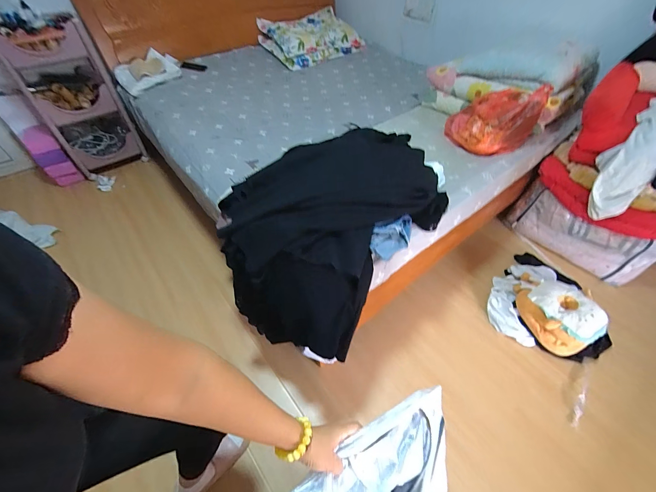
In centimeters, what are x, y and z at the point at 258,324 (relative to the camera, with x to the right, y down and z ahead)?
(-25.1, 28.5, 104.8)

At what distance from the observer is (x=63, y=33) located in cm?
176.9

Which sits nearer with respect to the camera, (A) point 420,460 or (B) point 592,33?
(A) point 420,460

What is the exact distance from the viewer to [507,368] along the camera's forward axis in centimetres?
112.7

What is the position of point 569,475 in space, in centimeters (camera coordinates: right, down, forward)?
(77.8, 73.9, 93.5)

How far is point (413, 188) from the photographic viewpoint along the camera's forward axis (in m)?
0.937

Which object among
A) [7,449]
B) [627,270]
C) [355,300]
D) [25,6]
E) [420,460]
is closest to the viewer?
[7,449]

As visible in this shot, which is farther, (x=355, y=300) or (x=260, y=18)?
(x=260, y=18)

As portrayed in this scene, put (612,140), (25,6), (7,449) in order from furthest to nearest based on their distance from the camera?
1. (25,6)
2. (612,140)
3. (7,449)

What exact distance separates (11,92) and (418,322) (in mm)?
2685

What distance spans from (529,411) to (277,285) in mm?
1016

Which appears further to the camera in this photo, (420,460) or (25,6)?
(25,6)

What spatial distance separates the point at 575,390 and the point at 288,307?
1.122m

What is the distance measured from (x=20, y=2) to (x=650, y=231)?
3.321 metres

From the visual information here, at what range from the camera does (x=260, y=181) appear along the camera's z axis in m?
1.071

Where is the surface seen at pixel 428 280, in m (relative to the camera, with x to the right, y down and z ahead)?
(0.442, 0.151, 1.271)

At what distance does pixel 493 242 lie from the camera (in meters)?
1.499

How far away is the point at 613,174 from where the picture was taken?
1095mm

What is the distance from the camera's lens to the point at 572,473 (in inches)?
36.94

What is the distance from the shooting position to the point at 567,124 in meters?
1.333

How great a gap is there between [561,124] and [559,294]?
773mm

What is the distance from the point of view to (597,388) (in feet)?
3.600

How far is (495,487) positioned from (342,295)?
2.619ft
